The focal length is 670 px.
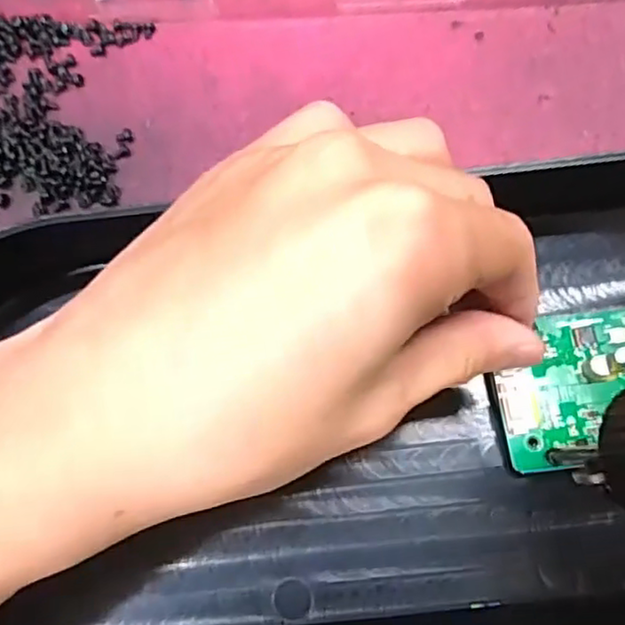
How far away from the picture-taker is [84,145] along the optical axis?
250 mm

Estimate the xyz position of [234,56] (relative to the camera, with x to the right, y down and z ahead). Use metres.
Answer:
(-0.031, -0.103, 0.266)

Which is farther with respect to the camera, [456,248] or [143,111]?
[143,111]

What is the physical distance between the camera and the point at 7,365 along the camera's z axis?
14.1 centimetres

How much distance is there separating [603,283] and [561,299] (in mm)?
16

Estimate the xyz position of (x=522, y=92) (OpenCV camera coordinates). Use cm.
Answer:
(8.1, -8.5, 26.3)

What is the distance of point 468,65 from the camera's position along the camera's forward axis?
266 millimetres

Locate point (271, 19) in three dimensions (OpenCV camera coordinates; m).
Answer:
(-0.017, -0.119, 0.271)

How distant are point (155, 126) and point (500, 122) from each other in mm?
132

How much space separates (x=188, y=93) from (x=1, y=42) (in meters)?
0.079

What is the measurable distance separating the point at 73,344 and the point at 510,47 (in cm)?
21.4

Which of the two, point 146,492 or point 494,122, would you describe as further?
point 494,122

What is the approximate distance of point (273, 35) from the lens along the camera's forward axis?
0.269 metres

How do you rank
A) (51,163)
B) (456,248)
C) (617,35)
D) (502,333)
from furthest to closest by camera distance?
1. (617,35)
2. (51,163)
3. (502,333)
4. (456,248)

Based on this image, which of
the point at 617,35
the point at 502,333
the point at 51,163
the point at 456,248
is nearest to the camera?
the point at 456,248

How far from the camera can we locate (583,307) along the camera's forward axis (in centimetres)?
23.1

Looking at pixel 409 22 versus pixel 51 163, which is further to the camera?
pixel 409 22

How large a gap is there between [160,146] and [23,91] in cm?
6.0

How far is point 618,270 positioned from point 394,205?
0.142 meters

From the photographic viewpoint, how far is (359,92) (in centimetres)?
26.2

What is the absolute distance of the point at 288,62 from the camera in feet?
0.874

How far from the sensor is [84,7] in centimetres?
26.7

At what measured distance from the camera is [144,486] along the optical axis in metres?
0.131
